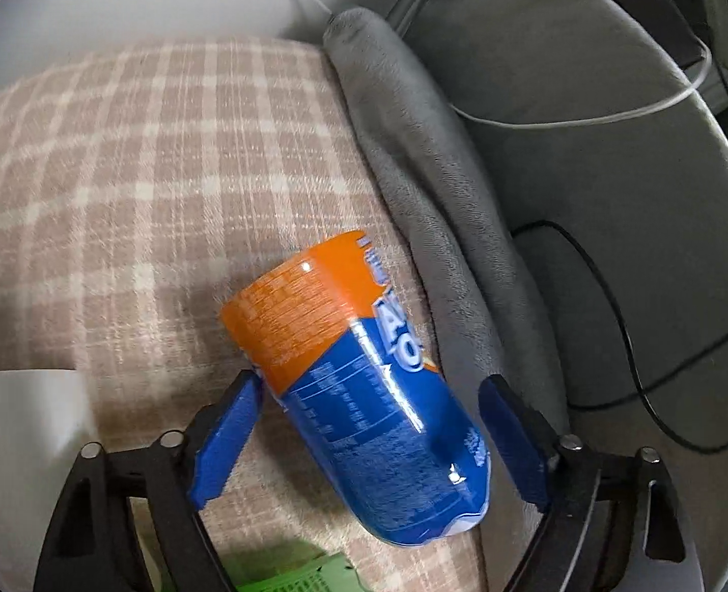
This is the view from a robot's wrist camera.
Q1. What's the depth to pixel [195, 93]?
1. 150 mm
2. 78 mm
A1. 1. 150 mm

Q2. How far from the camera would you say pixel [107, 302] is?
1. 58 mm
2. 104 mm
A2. 2. 104 mm

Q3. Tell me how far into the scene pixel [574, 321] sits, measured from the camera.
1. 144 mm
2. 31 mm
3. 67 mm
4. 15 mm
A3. 1. 144 mm

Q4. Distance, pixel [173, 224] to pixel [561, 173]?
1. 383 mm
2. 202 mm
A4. 2. 202 mm

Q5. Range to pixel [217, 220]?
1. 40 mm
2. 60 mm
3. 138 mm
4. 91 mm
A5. 3. 138 mm

